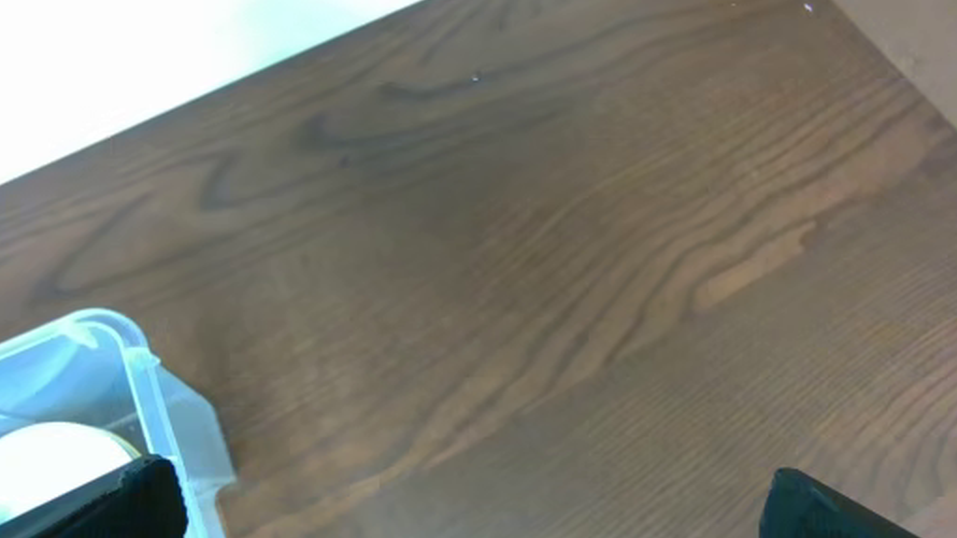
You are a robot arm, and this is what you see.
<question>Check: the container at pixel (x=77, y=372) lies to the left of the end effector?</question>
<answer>Yes</answer>
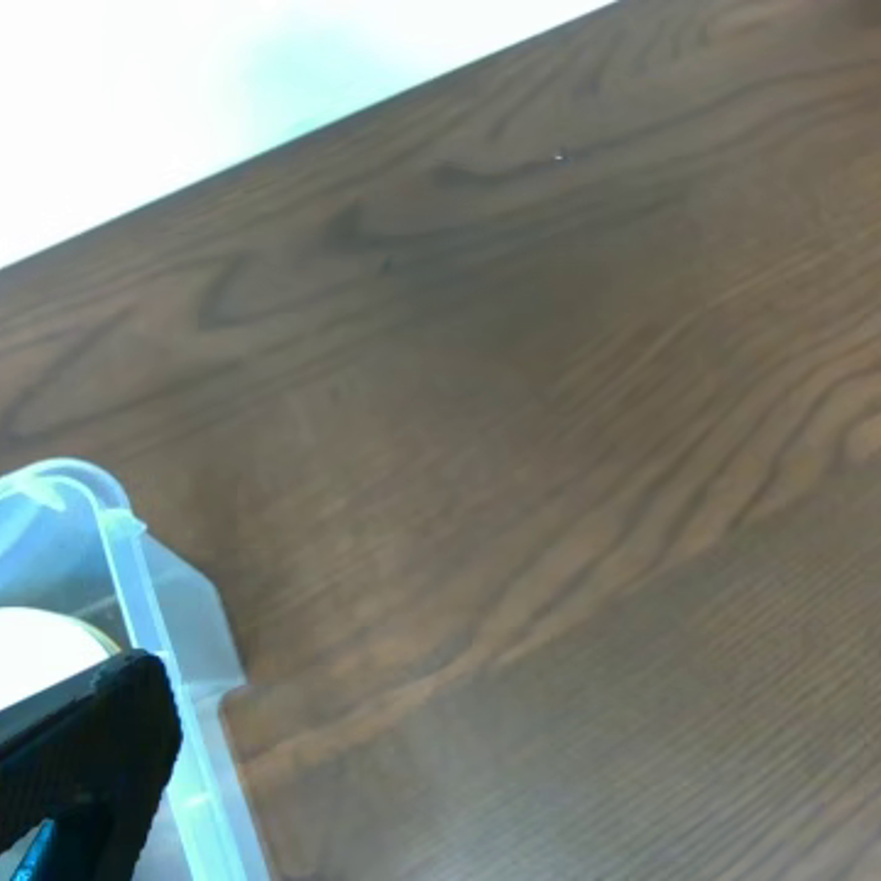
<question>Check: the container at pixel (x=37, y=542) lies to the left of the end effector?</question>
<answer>Yes</answer>
